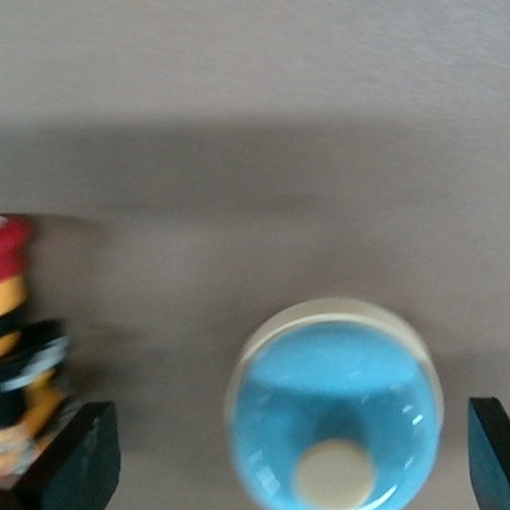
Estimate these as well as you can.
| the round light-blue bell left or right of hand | right |
